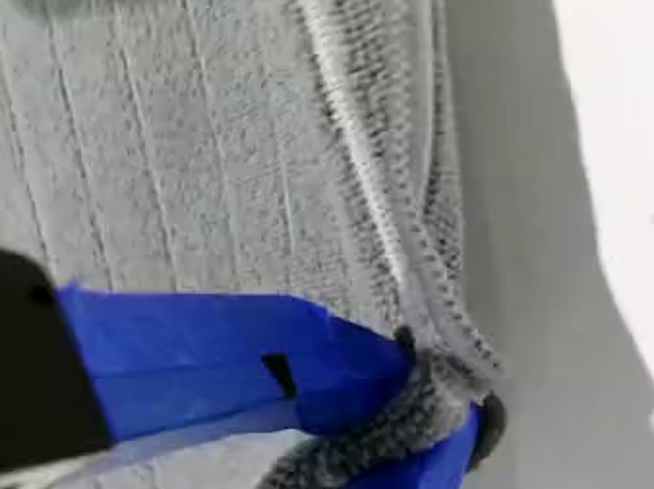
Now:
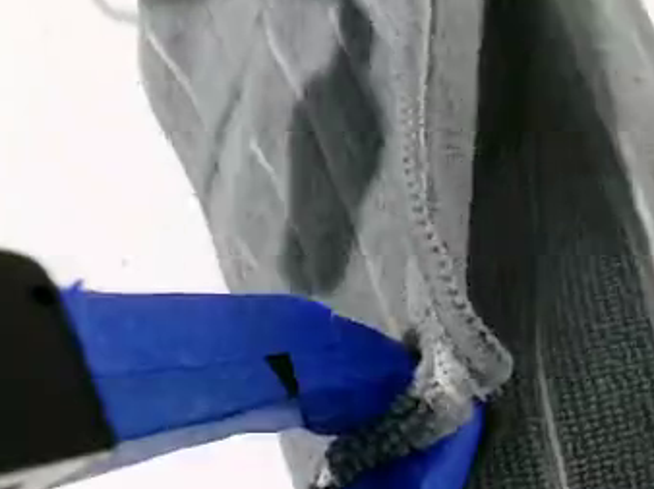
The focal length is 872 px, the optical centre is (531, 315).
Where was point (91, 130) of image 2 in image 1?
out of view
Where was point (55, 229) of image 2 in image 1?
out of view
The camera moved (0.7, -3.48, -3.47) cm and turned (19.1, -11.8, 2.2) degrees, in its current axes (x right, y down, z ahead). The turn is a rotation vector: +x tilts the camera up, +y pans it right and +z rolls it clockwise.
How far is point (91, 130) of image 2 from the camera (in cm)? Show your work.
In image 1: out of view, so can't triangulate
Depth by eye ≈ 39.3 cm
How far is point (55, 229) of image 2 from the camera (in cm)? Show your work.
In image 1: out of view, so can't triangulate
Depth by eye ≈ 41.8 cm
